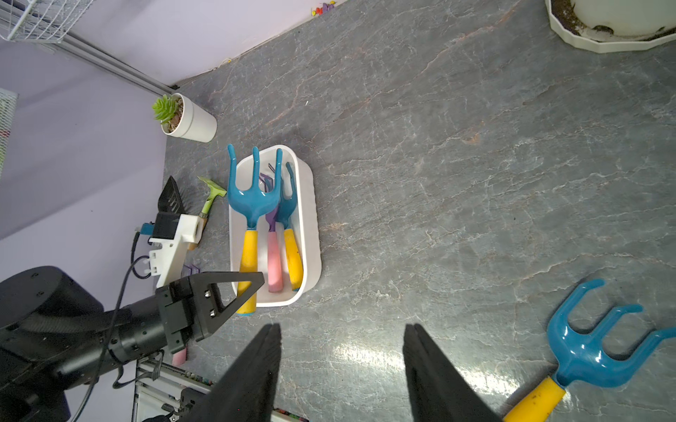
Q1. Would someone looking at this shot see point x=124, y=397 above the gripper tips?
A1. No.

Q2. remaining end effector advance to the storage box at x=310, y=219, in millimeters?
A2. The storage box at x=310, y=219: 273 millimeters.

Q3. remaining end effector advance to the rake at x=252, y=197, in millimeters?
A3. The rake at x=252, y=197: 251 millimeters.

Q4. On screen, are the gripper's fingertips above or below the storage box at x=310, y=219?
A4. In the image, the gripper's fingertips are below the storage box at x=310, y=219.

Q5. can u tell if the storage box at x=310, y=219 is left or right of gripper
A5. Pretty sure it's left.

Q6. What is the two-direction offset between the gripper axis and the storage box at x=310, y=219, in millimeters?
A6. Move 50 millimeters to the left and 103 millimeters down.

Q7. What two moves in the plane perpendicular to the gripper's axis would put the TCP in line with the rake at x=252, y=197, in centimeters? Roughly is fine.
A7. The alignment correction needed for the rake at x=252, y=197 in gripper coordinates is 13 centimeters to the left and 6 centimeters down.

